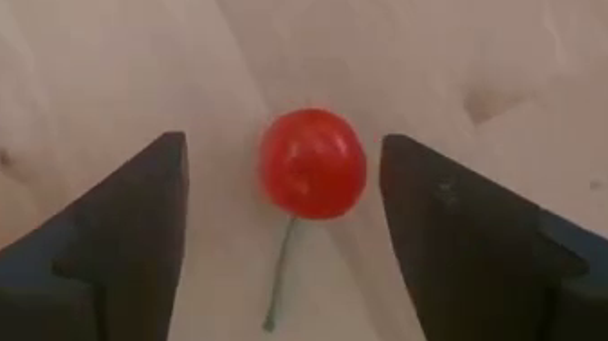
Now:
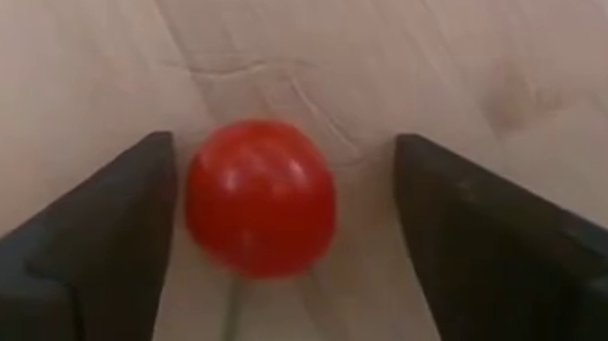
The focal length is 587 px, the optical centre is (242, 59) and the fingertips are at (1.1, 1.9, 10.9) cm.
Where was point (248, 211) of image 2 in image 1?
[306, 170]
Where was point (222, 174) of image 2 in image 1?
[287, 145]
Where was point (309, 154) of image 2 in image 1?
[347, 131]
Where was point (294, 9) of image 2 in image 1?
[329, 30]
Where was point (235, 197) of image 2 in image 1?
[297, 160]
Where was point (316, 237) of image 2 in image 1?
[351, 191]
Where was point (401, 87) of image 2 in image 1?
[406, 87]
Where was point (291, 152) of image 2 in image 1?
[335, 130]
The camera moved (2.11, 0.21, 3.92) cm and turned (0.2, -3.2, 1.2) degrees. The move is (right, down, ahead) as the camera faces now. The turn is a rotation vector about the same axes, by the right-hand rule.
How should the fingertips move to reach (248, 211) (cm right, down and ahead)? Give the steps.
Match in image 1: (306, 170)
Lens distortion: small
Corrected for the turn = (306, 170) rotated by (-0.2, 3.2, -1.2) degrees = (342, 171)
Disparity in x = 342 − 248 = 94 px
Pixels from centre = 342 − 242 = 100 px
Depth = (focal length × move right − pixels from centre × move ahead) ÷ disparity = (587 × 2.11 − 100 × 3.92) ÷ 94 = (1238.57 − 392) ÷ 94 = 846.57 ÷ 94 = 9.0 cm
Right of the camera = (x − centre x) × depth ÷ focal length = (248 − 242) × 9.0 ÷ 587 = 0.1 cm
Down from the camera = (y − centre y) × depth ÷ focal length = (211 − 59) × 9.0 ÷ 587 = 2.3 cm
From the fingertips = (right, down, depth) − fingertips = (0.1, 2.3, 9.0) − (1.1, 1.9, 10.9) = (-1.0, 0.4, -1.9) cm
If I closed now, would that point be between the fingertips? yes
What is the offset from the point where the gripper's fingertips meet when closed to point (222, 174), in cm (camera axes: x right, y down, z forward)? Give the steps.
Match in image 1: (287, 145)
Lens distortion: small
Corrected for the turn = (287, 145) rotated by (-0.2, 3.2, -1.2) degrees = (322, 146)
Disparity in x = 322 − 222 = 100 px
Pixels from centre = 322 − 242 = 80 px
Depth = (focal length × move right − pixels from centre × move ahead) ÷ disparity = (587 × 2.11 − 80 × 3.92) ÷ 100 = (1238.57 − 313.6) ÷ 100 = 924.97 ÷ 100 = 9.2 cm
Right of the camera = (x − centre x) × depth ÷ focal length = (222 − 242) × 9.2 ÷ 587 = -0.3 cm
Down from the camera = (y − centre y) × depth ÷ focal length = (174 − 59) × 9.2 ÷ 587 = 1.8 cm
From the fingertips = (right, down, depth) − fingertips = (-0.3, 1.8, 9.2) − (1.1, 1.9, 10.9) = (-1.4, -0.1, -1.7) cm
If I closed now, would that point be between the fingertips? yes
